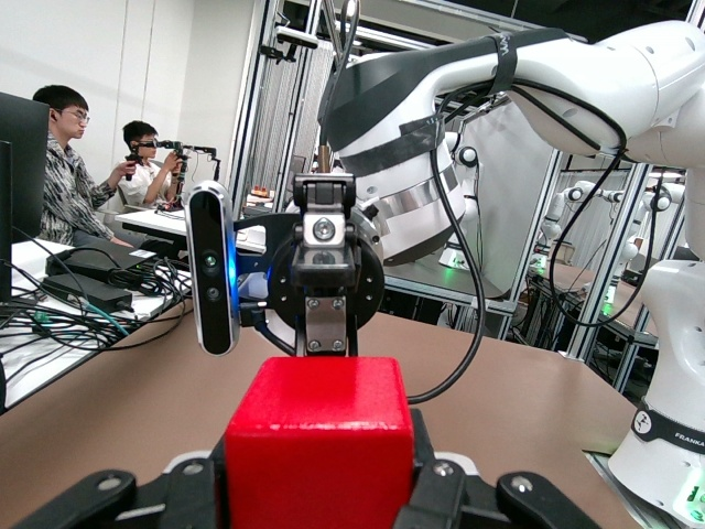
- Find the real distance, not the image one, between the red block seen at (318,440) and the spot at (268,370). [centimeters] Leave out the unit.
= 4.3
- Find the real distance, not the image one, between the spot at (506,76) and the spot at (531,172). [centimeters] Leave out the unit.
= 204.0
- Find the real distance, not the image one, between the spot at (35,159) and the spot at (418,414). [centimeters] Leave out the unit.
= 115.0
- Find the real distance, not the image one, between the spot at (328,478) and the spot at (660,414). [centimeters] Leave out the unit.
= 80.4
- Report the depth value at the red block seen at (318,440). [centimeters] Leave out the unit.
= 11.5
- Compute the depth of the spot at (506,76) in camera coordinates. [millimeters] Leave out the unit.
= 392
